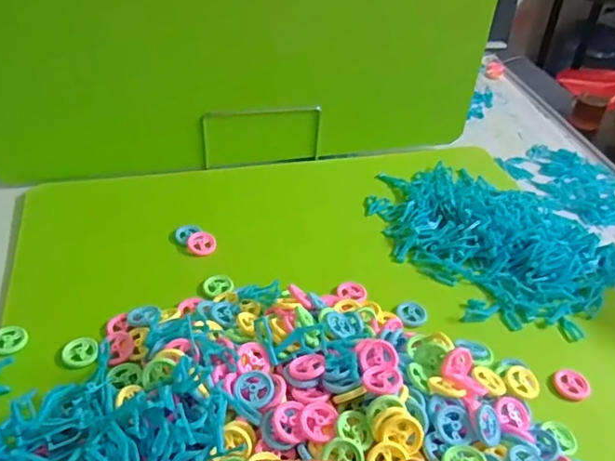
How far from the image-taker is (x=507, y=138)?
80.5 cm

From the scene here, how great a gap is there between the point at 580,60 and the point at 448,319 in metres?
1.267

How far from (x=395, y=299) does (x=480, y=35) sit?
0.350 m

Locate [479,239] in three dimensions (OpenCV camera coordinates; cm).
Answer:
(18.3, 0.9, 58.5)

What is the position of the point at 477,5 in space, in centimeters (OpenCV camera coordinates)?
(20.5, -27.1, 66.1)

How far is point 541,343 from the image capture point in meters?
0.519

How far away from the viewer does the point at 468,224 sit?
1.965 ft

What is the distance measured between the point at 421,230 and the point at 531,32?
126.1cm

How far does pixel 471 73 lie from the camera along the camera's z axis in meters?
0.704

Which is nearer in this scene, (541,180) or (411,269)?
(411,269)

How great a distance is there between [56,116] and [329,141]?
1.248 feet

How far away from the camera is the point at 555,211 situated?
66.5cm

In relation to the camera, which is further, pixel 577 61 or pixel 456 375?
pixel 577 61

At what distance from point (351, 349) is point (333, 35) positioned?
49.7 cm

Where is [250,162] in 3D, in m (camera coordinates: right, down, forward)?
(-0.070, -0.085, 0.686)

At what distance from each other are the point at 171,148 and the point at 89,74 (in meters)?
0.147

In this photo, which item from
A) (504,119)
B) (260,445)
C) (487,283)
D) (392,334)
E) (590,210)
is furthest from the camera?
(504,119)

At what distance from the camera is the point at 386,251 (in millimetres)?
603

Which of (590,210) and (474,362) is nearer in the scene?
(474,362)

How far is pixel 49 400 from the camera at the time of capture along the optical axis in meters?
0.408

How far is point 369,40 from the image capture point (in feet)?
2.484

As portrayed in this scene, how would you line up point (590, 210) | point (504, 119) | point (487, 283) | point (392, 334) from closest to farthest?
point (392, 334)
point (487, 283)
point (590, 210)
point (504, 119)

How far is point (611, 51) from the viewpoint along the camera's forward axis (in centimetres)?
146.1
